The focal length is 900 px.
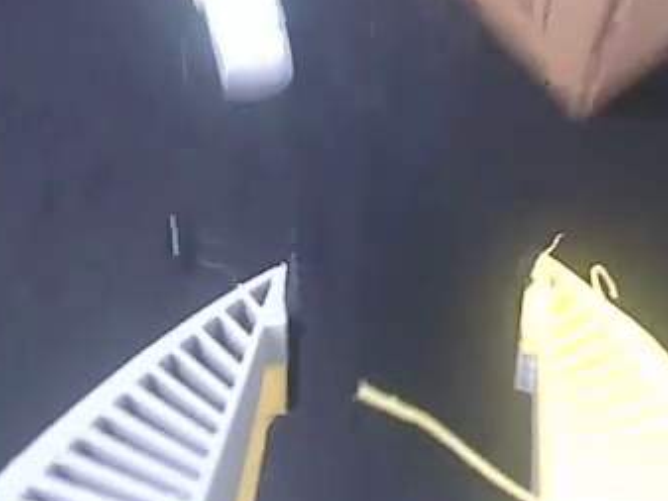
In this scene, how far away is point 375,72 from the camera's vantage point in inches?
8.92

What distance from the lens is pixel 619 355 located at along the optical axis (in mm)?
108

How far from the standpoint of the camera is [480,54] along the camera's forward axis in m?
0.226

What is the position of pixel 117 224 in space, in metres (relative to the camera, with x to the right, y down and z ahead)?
(-0.051, -0.006, 0.218)

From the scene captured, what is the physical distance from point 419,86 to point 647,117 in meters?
0.056

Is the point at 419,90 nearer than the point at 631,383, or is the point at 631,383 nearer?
the point at 631,383

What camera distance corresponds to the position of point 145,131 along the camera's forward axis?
0.227m

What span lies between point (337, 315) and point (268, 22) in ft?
0.246

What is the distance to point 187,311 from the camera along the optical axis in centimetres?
20.8

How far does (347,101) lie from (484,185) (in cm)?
4.1

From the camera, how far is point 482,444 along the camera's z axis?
0.192 m

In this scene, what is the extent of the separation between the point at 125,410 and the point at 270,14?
144 mm

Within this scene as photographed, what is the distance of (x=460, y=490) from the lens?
0.620ft

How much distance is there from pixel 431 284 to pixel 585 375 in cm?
10.0

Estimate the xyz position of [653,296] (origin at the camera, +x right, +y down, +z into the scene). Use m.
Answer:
(0.071, 0.010, 0.199)

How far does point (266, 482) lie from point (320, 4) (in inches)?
4.75

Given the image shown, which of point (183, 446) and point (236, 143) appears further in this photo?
point (236, 143)

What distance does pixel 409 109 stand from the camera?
0.222 metres

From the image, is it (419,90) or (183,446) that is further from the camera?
(419,90)

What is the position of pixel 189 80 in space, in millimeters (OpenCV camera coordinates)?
(-37, -44, 231)

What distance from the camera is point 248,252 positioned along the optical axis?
212 millimetres
